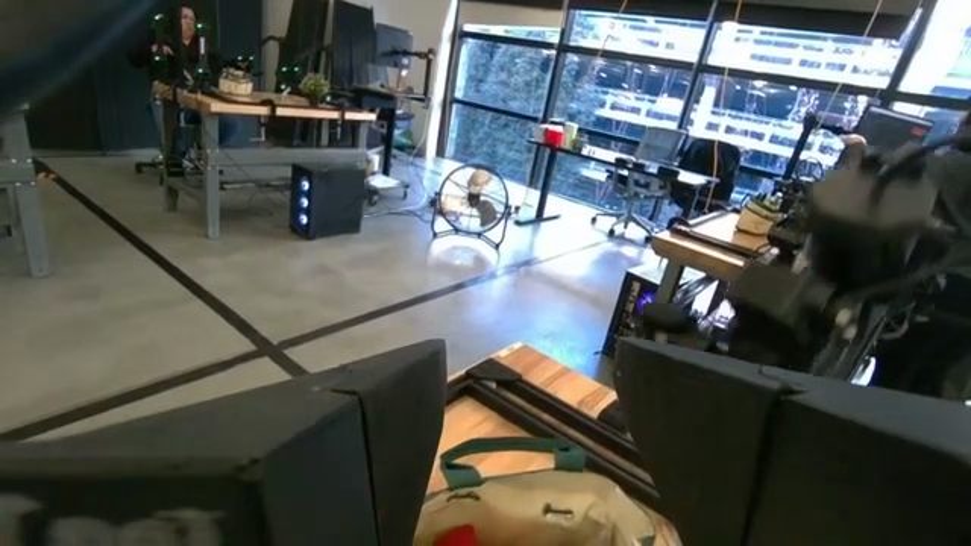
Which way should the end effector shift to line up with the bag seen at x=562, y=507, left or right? The answer is right.
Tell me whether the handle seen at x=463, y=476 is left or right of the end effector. Left, as far as I can tell.
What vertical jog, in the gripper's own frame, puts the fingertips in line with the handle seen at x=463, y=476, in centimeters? Go 21.1 cm down.
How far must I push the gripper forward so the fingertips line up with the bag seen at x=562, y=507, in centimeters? Roughly 19.3 cm ahead of the tips.
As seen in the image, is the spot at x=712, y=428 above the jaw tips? No.
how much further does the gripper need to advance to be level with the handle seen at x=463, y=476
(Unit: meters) Approx. 0.199 m.
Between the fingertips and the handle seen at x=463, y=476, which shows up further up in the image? In the image, the fingertips appear further up.
